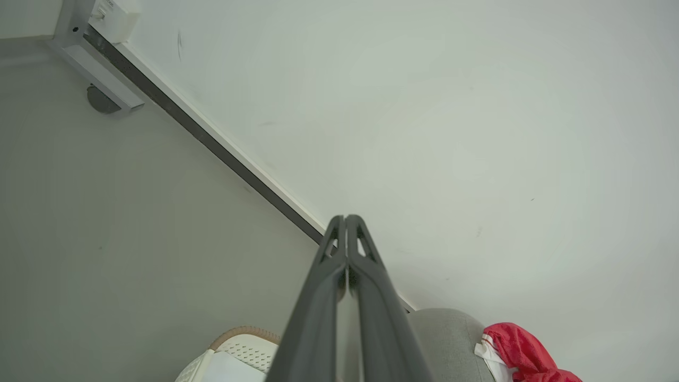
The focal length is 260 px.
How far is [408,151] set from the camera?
652mm

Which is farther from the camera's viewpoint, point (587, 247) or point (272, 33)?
point (587, 247)

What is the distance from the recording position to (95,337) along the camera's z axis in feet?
1.182

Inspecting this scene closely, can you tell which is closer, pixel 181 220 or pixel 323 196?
pixel 181 220

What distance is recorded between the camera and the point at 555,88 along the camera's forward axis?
0.530 m

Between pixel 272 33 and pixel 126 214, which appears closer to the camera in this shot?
pixel 126 214

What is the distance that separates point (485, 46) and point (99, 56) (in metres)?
0.866

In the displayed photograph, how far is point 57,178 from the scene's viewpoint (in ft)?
1.375

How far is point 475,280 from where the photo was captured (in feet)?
2.843

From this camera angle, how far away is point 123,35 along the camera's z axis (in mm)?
558

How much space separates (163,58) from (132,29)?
8.3 centimetres

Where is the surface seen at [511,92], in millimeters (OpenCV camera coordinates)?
(374, -242, 548)

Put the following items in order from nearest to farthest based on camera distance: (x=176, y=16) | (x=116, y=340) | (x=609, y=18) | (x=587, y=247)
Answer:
(x=116, y=340)
(x=609, y=18)
(x=176, y=16)
(x=587, y=247)

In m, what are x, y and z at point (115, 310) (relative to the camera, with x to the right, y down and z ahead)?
(-0.357, 0.171, 0.394)

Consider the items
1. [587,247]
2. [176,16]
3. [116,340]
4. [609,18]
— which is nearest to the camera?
[116,340]

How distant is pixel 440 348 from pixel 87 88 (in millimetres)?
947

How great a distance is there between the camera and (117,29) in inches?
21.06

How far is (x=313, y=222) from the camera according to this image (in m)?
0.806

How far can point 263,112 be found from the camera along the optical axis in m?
0.643

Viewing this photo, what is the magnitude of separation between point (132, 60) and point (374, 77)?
1.893ft

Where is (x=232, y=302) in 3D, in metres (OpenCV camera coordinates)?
(-0.231, 0.214, 0.548)

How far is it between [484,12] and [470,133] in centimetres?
24.2

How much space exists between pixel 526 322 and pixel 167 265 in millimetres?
1180
